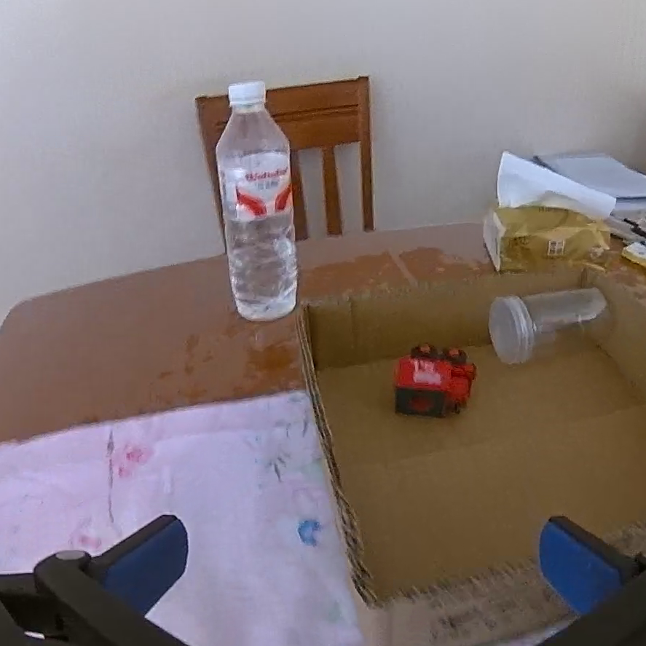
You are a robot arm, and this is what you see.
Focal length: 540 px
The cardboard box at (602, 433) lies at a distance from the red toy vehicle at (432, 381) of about 123 mm.
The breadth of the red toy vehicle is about 52 mm.
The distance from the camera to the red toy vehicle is 355 mm.
